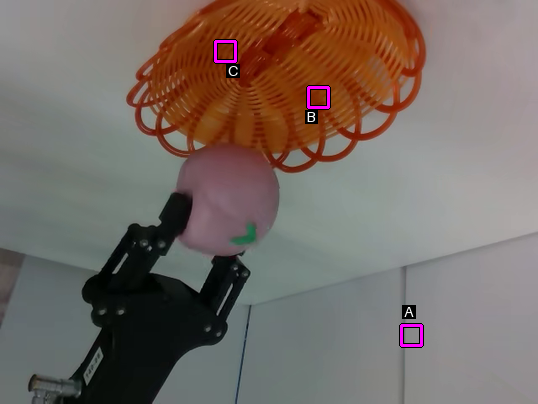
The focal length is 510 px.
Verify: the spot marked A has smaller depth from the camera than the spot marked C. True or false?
false
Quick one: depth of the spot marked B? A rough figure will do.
28 centimeters
